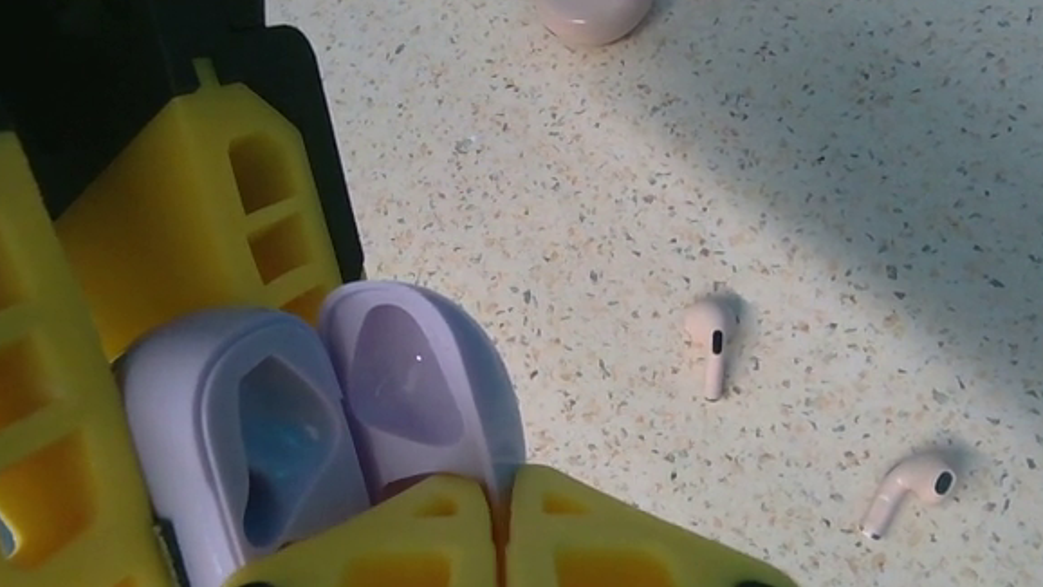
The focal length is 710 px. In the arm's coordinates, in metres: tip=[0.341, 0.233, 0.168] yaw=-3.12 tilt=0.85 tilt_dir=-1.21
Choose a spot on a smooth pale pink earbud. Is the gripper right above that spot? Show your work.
Smooth pale pink earbud: at (924, 475)
Spot straight below the gripper: (667, 491)
Offset right in the picture: about 0.073 m
Offset up in the picture: about 0.004 m
Picture right, in the arm's axes = (cos(yaw), sin(yaw)) = (cos(-3.12), sin(-3.12)) = (-1.000, -0.022)
Picture up, in the arm's axes = (-sin(yaw), cos(yaw)) = (0.022, -1.000)
Move = offset right * picture right + offset up * picture up = 0.073 * (-1.000, -0.022) + 0.004 * (0.022, -1.000) = (-0.073, -0.006) m
Target = tip + move = (0.341, 0.233) + (-0.073, -0.006) = (0.268, 0.227) m
Length of the move = sqrt((-0.073)^2 + (-0.006)^2) = 0.073 m
Lined up (within 0.02 m)? 0.073 >= 0.02, so no
